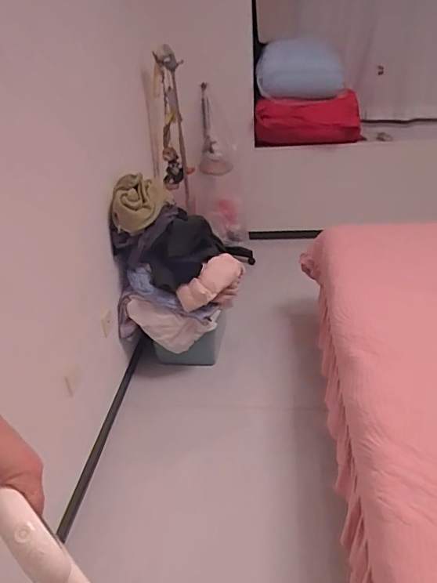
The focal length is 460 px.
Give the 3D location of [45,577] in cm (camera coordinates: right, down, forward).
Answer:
(-15.0, 24.7, 39.5)

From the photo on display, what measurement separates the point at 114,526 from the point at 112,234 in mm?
1061

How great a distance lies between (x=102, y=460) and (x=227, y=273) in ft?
2.891

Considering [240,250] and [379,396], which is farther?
[240,250]

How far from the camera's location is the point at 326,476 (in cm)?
166.9

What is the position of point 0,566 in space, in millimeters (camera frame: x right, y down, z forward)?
(-549, 693, 1153)

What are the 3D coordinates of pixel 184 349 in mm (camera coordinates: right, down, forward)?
(-141, 239, 1899)

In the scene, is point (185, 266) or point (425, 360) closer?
point (425, 360)

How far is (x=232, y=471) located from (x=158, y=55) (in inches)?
72.82

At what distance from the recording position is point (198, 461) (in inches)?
71.81

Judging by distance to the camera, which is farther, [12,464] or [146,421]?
[146,421]

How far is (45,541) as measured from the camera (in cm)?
39.8

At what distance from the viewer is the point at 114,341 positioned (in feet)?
5.960

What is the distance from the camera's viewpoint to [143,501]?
1.711m

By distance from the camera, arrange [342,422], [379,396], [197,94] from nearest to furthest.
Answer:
[379,396]
[342,422]
[197,94]

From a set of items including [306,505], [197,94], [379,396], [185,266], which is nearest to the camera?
[379,396]

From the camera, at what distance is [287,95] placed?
2604mm

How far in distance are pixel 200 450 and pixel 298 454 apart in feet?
1.276

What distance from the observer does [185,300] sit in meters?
1.815

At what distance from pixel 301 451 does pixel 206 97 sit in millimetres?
1819

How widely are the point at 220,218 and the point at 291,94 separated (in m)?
0.798

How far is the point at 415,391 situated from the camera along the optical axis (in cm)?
119.1

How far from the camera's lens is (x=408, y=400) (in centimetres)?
117.4
